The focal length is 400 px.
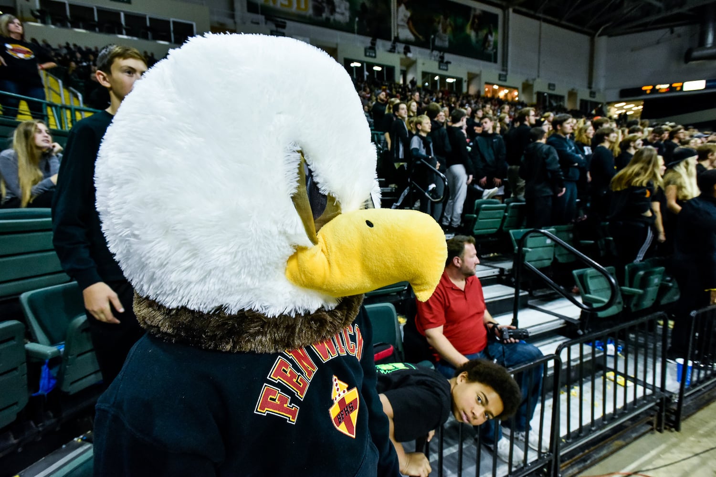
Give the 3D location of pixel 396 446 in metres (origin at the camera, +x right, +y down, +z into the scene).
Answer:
(0.12, 0.67, 1.28)

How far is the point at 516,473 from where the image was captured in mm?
2219

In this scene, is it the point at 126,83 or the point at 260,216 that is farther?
the point at 126,83

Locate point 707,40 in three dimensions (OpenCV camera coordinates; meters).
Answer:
(17.59, -9.95, 20.09)

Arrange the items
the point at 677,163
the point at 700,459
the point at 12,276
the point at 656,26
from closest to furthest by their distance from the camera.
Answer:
1. the point at 12,276
2. the point at 700,459
3. the point at 677,163
4. the point at 656,26

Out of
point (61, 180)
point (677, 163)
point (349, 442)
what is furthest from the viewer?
point (677, 163)

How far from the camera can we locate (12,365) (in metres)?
1.62

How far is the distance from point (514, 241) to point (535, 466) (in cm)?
242

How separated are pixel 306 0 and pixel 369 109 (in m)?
11.5

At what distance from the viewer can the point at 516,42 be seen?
22.5 m

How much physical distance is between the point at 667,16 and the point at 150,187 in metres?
29.9

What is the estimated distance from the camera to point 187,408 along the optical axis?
507 millimetres

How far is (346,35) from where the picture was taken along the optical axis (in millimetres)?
18094

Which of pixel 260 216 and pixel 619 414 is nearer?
pixel 260 216

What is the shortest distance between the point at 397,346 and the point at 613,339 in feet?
8.33

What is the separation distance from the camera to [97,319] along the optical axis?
1.25 meters

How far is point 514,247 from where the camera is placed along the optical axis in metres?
4.24

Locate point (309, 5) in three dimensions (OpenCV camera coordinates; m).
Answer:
(-2.12, -10.09, 17.31)

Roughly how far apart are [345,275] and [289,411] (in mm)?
231

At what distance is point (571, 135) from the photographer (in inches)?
379

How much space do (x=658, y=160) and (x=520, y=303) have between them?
2.10 metres

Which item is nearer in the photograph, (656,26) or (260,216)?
(260,216)

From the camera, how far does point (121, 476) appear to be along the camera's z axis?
50cm
